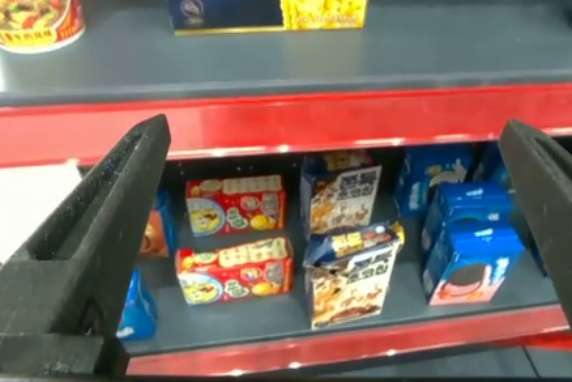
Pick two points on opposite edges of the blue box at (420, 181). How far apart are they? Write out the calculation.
Real span ≈ 10.4 cm
Edge pixels: (397, 181), (462, 181)
Span in the image = 462 − 397 = 65 px
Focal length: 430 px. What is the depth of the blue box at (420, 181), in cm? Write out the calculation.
Depth = focal length × real span ÷ span in the image = 430 × 10.4 ÷ 65 = 68.8 cm
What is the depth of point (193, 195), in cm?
63.4
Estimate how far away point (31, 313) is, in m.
0.068
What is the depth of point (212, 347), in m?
0.568
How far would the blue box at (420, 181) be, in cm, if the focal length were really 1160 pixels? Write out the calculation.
Depth = focal length × real span ÷ span in the image = 1160 × 10.4 ÷ 65 = 185.6 cm
